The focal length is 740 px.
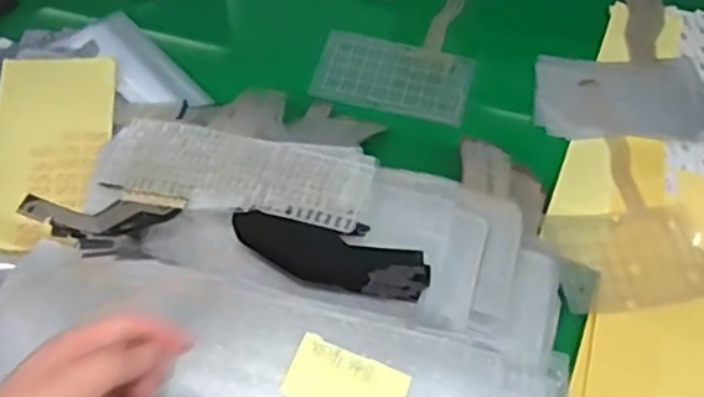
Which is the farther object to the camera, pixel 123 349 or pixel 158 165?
pixel 158 165

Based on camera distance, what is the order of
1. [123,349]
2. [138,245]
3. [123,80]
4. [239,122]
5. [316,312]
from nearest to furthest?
[123,349]
[316,312]
[138,245]
[239,122]
[123,80]

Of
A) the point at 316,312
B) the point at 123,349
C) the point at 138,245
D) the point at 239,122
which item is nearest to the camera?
the point at 123,349

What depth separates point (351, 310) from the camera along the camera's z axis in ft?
1.889

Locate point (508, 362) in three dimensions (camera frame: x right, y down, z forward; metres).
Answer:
(0.119, 0.125, 0.560)

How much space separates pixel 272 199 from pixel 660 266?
403 millimetres

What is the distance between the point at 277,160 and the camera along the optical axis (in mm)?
664

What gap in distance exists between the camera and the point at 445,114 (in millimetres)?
864

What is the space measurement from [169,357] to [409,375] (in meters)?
0.190

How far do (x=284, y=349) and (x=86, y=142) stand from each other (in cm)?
39.3

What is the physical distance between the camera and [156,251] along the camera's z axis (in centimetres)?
65.5

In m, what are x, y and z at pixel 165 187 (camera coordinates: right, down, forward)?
(-0.166, -0.009, 0.656)

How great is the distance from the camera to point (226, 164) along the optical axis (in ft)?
2.169

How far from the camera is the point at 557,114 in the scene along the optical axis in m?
0.855

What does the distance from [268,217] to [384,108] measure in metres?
0.292

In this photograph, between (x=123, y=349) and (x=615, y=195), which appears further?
(x=615, y=195)

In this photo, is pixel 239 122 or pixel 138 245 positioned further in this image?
pixel 239 122

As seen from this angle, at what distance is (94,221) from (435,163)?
1.308ft

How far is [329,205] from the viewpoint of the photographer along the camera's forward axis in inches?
24.88

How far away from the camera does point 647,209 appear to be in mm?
783

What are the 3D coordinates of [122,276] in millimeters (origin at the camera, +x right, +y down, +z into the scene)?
(-190, 64, 610)

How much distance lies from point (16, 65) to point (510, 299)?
2.018 ft

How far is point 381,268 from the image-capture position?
0.601 m
